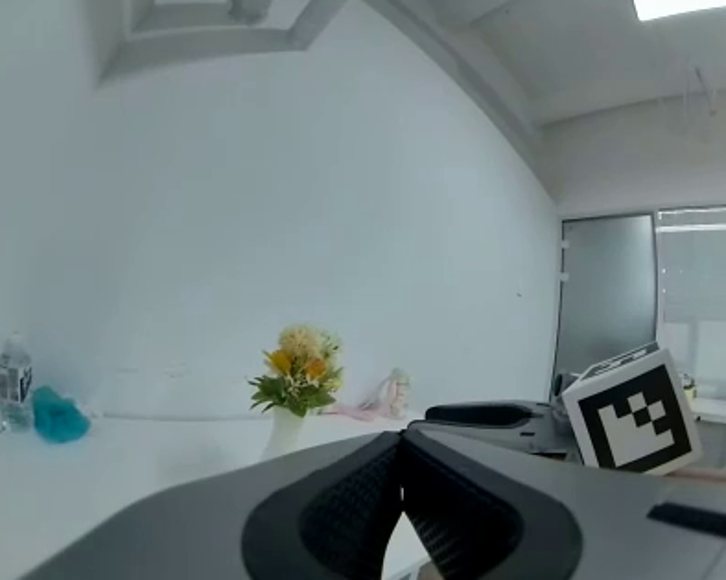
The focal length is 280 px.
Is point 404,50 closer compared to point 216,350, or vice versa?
point 216,350

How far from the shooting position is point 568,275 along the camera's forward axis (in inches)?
87.87

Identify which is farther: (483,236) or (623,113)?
(623,113)

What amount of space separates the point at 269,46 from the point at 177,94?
0.352 m

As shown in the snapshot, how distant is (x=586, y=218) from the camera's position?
214.1cm

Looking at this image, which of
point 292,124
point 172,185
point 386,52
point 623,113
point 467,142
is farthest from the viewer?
point 623,113

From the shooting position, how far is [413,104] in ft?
3.599

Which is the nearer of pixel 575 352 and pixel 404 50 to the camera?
pixel 404 50

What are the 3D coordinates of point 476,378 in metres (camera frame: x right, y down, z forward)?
(0.618, 0.493, 1.416)

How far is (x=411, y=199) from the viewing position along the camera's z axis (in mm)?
1100

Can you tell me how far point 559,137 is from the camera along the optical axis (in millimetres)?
2287

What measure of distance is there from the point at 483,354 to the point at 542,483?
1562mm

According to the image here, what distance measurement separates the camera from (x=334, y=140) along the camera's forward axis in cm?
88.2

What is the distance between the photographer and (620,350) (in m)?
1.840

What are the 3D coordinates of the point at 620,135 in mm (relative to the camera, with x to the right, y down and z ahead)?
(2482, -1542, 1855)

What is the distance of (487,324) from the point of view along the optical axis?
1472 millimetres

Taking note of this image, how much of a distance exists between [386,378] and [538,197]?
198.5 cm

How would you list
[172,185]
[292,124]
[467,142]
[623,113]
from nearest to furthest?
[172,185]
[292,124]
[467,142]
[623,113]

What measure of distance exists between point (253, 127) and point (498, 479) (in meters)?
0.918

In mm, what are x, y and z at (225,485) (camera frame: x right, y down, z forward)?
(-40, 55, 66)

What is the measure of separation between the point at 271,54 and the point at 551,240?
2471mm

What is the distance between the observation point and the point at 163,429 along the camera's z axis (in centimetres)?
56.0

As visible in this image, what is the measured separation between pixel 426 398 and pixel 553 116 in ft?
9.634
